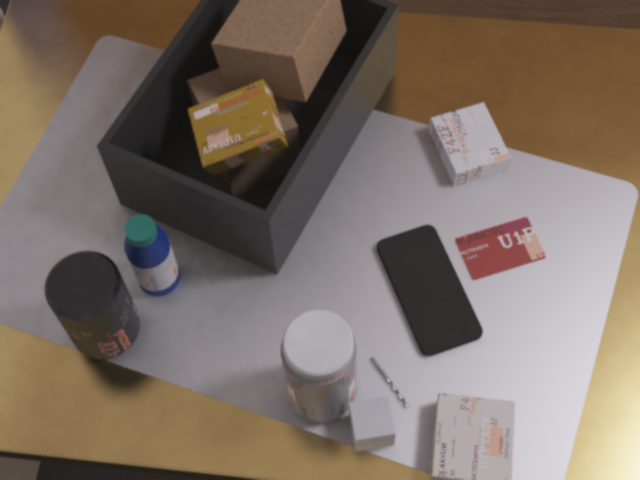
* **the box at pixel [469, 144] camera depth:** 114.0 centimeters
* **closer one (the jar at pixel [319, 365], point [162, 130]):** the jar at pixel [319, 365]
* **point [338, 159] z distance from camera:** 114.5 centimeters
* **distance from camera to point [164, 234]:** 103.5 centimeters
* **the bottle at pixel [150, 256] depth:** 102.1 centimeters
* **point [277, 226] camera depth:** 103.0 centimeters
